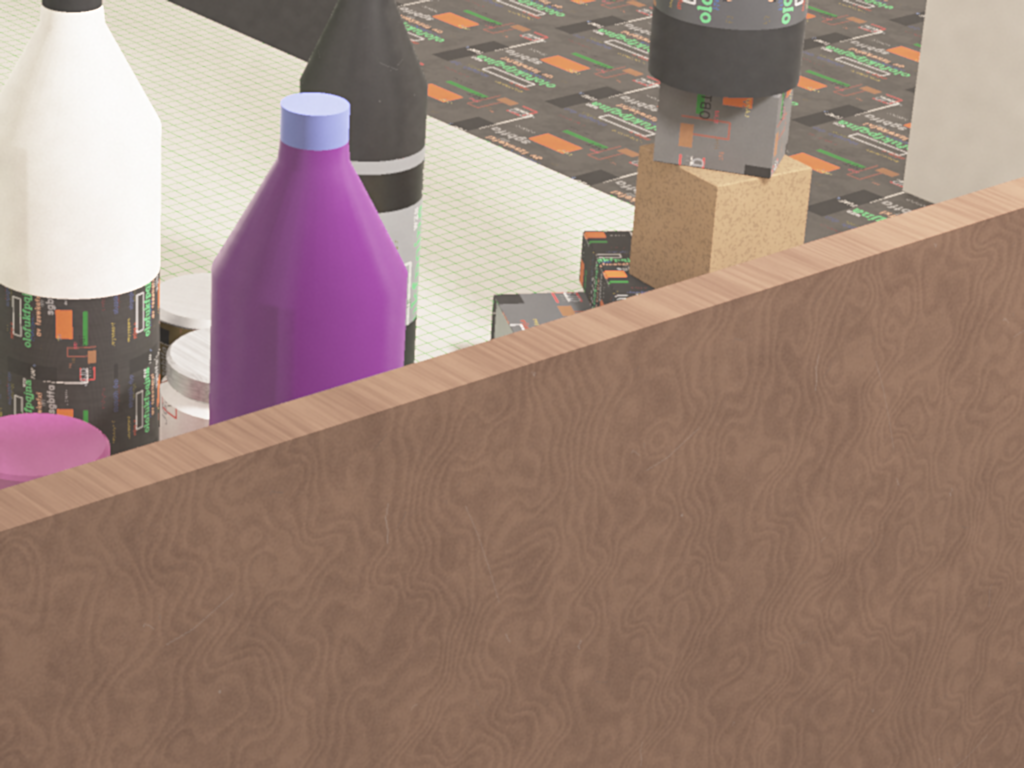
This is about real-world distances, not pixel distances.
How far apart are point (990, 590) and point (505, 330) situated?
654mm

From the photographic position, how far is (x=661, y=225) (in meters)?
1.593

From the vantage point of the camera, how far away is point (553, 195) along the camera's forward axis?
1.981m

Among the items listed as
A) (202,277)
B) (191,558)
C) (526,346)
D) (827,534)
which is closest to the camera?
(191,558)

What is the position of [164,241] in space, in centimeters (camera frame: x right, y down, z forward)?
(-23.8, -9.7, 185.5)

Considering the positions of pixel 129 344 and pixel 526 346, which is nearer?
pixel 526 346

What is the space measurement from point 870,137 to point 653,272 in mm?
3082

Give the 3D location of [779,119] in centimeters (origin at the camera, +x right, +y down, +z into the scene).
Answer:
(15.3, -15.1, 155.0)

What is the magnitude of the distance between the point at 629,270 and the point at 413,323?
0.449ft

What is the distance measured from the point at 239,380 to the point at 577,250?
0.712 meters

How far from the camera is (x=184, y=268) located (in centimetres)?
181.4

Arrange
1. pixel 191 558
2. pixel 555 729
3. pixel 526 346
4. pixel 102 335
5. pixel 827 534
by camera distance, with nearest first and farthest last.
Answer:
pixel 191 558
pixel 526 346
pixel 555 729
pixel 827 534
pixel 102 335

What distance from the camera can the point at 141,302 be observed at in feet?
4.550

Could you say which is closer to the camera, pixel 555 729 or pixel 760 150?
pixel 555 729

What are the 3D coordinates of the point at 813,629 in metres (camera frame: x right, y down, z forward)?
(0.107, 0.088, 0.967)

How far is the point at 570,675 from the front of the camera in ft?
2.893

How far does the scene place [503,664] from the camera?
85.6 centimetres

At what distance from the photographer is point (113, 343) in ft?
4.534

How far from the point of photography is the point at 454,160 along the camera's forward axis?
2.035m

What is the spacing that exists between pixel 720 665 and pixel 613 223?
3.356 ft

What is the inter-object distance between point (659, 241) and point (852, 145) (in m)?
3.041

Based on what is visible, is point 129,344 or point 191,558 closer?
point 191,558

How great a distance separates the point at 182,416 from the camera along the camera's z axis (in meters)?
1.340
